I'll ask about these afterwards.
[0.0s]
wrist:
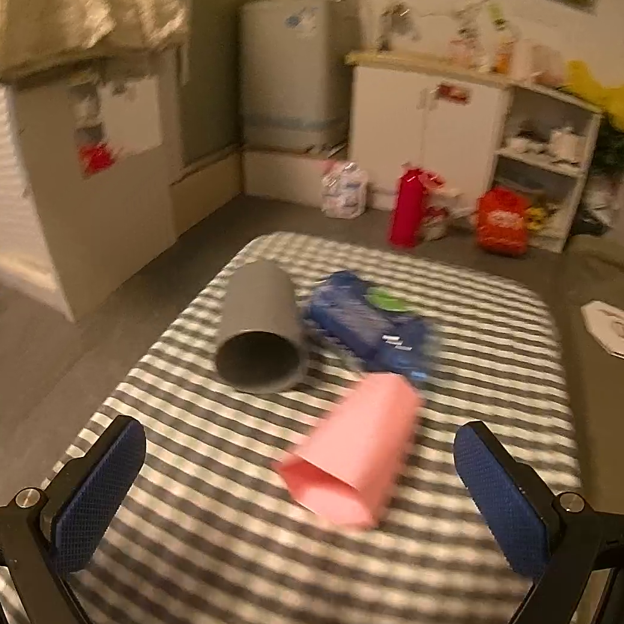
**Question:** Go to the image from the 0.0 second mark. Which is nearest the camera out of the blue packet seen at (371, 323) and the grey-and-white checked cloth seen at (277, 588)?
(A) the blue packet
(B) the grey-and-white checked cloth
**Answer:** B

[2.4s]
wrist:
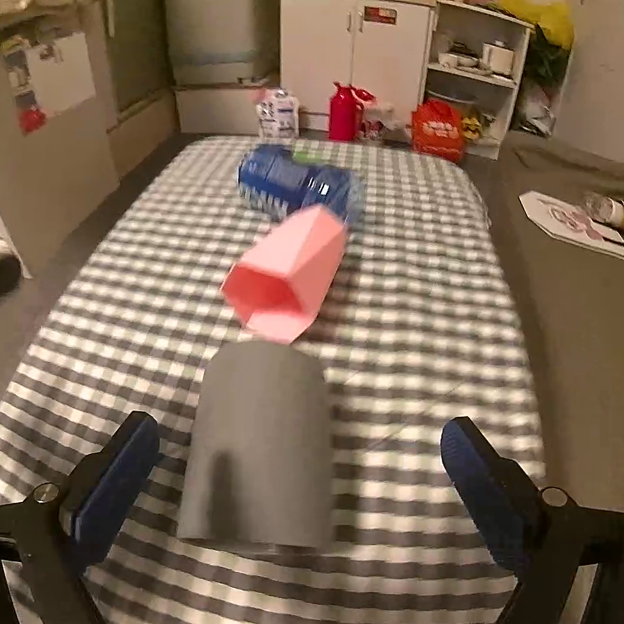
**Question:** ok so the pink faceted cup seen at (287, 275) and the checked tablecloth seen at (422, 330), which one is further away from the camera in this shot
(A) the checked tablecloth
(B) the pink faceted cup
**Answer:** A

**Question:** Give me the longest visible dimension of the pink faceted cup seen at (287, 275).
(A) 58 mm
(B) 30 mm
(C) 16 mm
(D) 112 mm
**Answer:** D

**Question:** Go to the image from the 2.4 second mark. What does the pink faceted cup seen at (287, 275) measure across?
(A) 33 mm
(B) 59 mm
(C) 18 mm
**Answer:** B

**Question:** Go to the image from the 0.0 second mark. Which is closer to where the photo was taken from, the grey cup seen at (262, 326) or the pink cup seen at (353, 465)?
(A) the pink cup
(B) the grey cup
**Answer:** A

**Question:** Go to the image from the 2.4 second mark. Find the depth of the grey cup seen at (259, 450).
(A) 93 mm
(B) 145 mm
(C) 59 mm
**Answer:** B

